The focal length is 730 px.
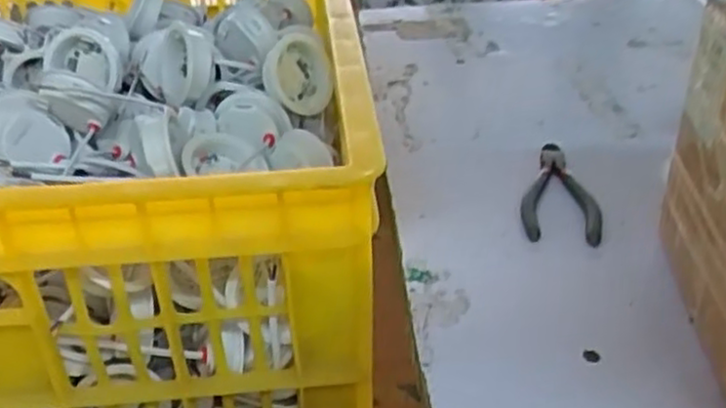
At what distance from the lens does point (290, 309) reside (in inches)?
19.57

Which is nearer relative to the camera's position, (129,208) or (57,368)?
(129,208)

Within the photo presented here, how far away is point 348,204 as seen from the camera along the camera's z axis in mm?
446

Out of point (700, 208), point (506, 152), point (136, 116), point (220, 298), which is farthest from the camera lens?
point (136, 116)

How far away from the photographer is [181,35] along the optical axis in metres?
0.671

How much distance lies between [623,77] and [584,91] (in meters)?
0.054

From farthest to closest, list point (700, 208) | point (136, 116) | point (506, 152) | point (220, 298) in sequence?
1. point (136, 116)
2. point (506, 152)
3. point (220, 298)
4. point (700, 208)

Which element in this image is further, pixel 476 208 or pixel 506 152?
pixel 506 152

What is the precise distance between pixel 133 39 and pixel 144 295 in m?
0.392

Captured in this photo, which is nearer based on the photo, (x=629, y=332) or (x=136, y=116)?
(x=629, y=332)

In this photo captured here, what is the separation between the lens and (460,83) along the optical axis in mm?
691

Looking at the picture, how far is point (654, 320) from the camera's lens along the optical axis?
0.408 meters

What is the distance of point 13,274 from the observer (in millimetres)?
447

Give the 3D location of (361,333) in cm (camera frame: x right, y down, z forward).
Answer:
(-0.1, 8.9, 50.3)

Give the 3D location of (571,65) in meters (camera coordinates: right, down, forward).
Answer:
(0.201, -0.133, 0.703)

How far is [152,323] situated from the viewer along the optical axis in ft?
1.612

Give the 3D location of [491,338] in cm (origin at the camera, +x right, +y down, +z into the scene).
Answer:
(7.0, 7.3, 39.9)

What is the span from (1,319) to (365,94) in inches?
11.16

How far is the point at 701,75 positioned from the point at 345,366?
296 mm

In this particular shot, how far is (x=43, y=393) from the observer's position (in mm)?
512

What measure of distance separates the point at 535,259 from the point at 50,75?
45.9 cm

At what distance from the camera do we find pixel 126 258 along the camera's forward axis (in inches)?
17.60

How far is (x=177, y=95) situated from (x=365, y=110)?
280 mm
